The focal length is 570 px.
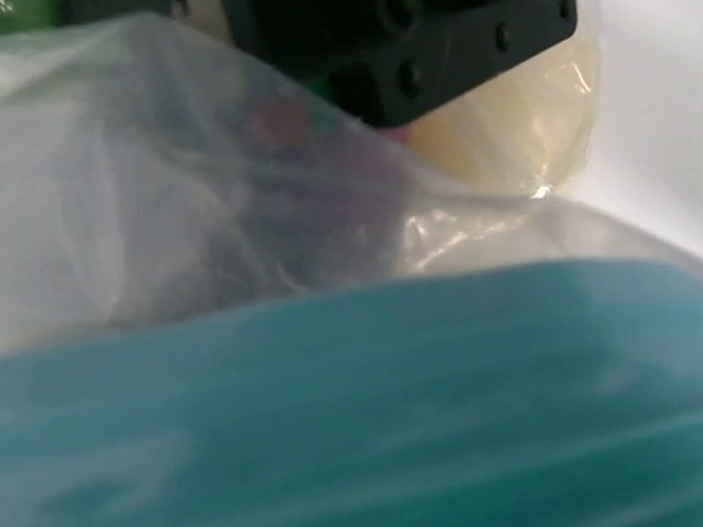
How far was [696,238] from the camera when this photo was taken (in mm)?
192

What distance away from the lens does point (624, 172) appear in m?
0.185

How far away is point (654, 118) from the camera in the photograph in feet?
0.620

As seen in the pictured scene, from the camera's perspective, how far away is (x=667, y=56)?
191 millimetres

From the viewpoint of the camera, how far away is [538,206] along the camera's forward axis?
17.5 cm

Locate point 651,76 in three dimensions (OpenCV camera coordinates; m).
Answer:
(0.101, -0.063, 0.189)

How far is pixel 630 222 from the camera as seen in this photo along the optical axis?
18.5 centimetres

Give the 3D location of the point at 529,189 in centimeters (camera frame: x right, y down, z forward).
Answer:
(5.5, -2.3, 17.4)

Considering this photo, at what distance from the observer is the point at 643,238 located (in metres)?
0.186

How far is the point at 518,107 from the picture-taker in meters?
0.171

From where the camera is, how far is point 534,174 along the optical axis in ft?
0.573
